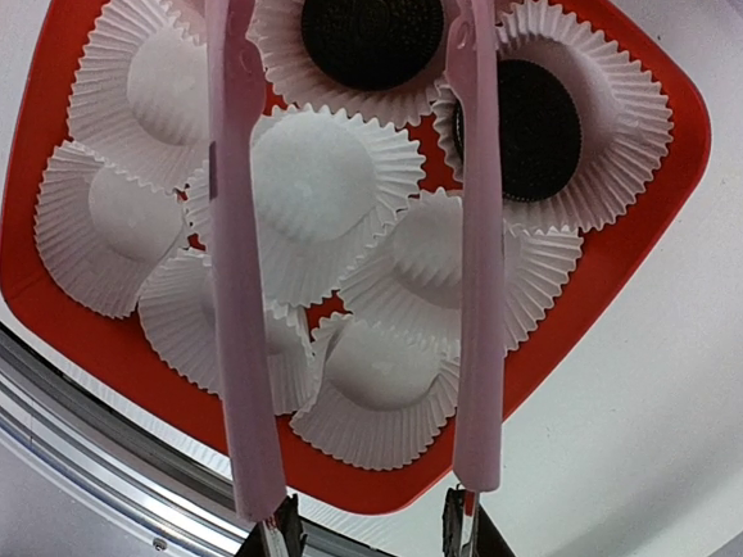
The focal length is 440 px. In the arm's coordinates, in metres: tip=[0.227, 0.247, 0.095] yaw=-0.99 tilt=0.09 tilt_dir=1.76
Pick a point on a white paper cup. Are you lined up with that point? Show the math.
White paper cup: pixel (384, 402)
Going straight down, the gripper lands at: (389, 316)
Gap right in the picture ≈ -0.002 m
Gap up in the picture ≈ -0.038 m
Picture right, in the arm's axes = (cos(yaw), sin(yaw)) = (cos(-0.99), sin(-0.99)) = (0.549, -0.836)
Picture up, in the arm's axes = (-sin(yaw), cos(yaw)) = (0.836, 0.549)
Move = gap right × picture right + gap up × picture up = -0.002 × (0.549, -0.836) + (-0.038) × (0.836, 0.549) = (-0.033, -0.019) m
Goal = tip + move = (0.227, 0.247) + (-0.033, -0.019) = (0.194, 0.228) m
Distance to move = √((-0.033)² + (-0.019)²) = 0.038 m
Lined up (within 0.02 m)? 0.038 ≥ 0.02, so no
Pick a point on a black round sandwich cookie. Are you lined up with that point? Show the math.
Black round sandwich cookie: pixel (540, 130)
Going straight down, the gripper lands at: (389, 316)
Gap right in the picture ≈ 0.048 m
Gap up in the picture ≈ 0.080 m
Picture right, in the arm's axes = (cos(yaw), sin(yaw)) = (cos(-0.99), sin(-0.99)) = (0.549, -0.836)
Picture up, in the arm's axes = (-sin(yaw), cos(yaw)) = (0.836, 0.549)
Move = gap right × picture right + gap up × picture up = 0.048 × (0.549, -0.836) + 0.080 × (0.836, 0.549) = (0.093, 0.004) m
Goal = tip + move = (0.227, 0.247) + (0.093, 0.004) = (0.320, 0.251) m
Distance to move = √(0.093² + 0.004²) = 0.093 m
Lined up (within 0.02 m)? 0.093 ≥ 0.02, so no
